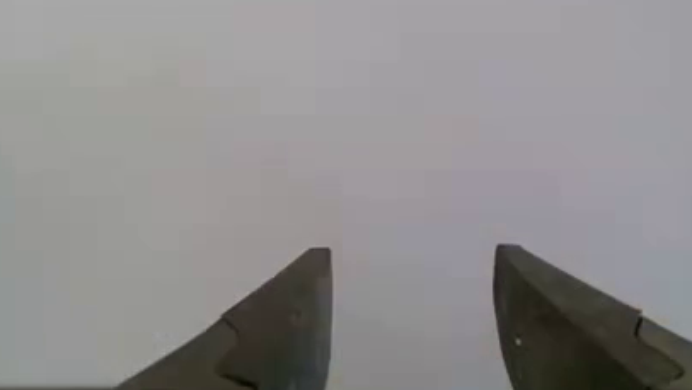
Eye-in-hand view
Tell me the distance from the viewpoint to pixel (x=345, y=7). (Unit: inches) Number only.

8.9

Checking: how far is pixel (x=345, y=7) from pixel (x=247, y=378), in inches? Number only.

7.6

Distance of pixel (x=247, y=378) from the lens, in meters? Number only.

0.059

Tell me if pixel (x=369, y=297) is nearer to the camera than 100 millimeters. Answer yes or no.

no

